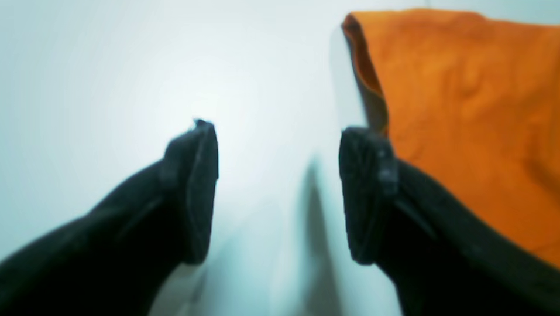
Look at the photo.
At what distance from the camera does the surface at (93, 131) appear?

From where the picture was taken, the surface at (93, 131) is about 5.0 inches away.

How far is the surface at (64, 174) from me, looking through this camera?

The z-distance from the camera to the surface at (64, 174) is 4.8 inches.

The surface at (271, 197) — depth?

In this image, the depth of the surface at (271, 197) is roughly 5.5 inches.

